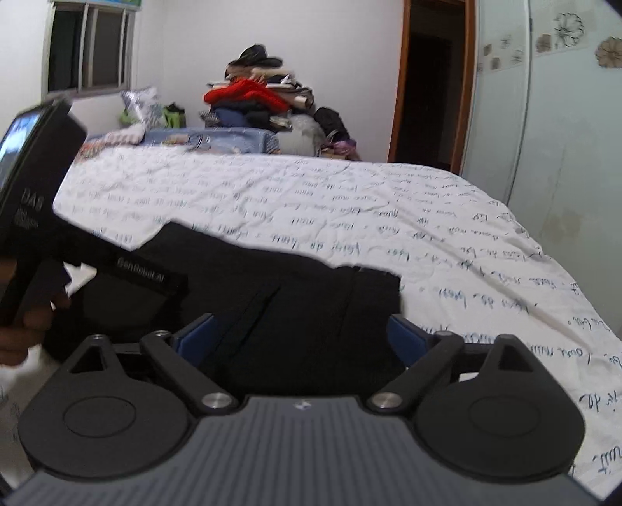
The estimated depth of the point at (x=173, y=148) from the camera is 94 cm.
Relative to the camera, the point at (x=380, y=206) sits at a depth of 49 cm.
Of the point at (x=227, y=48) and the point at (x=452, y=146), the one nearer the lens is the point at (x=227, y=48).
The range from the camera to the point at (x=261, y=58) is 215 cm.
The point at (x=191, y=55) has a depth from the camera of 253 cm.
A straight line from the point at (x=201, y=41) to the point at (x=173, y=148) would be 251 cm long.
